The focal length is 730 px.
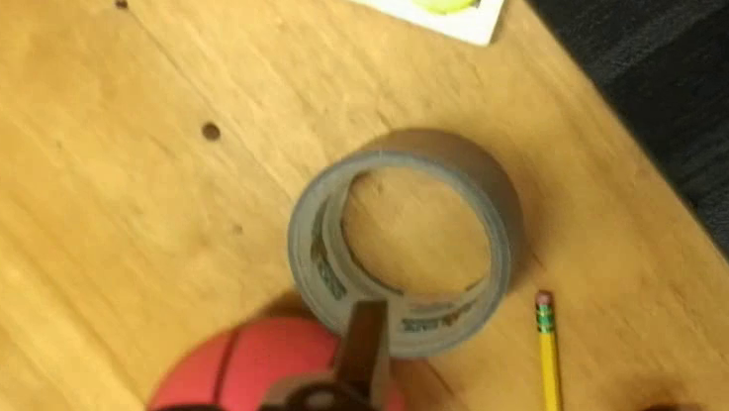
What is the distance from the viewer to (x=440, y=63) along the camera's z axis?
0.313 m

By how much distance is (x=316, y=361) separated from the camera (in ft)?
1.022

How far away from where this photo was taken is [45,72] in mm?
374

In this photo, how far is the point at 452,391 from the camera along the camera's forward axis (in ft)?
1.166

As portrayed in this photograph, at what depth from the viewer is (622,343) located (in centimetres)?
32.1

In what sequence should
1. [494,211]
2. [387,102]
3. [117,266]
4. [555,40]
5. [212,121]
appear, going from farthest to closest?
[117,266] > [212,121] > [387,102] > [555,40] > [494,211]

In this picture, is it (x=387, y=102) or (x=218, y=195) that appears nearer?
(x=387, y=102)

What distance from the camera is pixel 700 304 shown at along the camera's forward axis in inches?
12.01

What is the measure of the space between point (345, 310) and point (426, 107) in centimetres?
9.6

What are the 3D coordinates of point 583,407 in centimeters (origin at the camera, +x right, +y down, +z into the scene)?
(10.5, 9.7, 33.6)

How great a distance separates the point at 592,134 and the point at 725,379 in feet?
0.421

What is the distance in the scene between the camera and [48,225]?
15.68 inches

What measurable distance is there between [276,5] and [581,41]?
898mm

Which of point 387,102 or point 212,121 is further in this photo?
point 212,121

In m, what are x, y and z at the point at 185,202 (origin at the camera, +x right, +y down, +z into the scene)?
(-0.087, -0.001, 0.370)

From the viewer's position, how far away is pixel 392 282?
348 mm

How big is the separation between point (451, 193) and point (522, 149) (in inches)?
1.49

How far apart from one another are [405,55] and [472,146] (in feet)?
0.160

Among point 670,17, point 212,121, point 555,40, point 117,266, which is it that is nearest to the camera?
point 555,40

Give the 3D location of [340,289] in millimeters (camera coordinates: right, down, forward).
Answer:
(-10, 37, 322)

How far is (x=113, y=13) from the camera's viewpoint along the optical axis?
1.162ft

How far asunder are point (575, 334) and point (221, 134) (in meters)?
0.191

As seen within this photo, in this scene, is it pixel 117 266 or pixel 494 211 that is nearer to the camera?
pixel 494 211
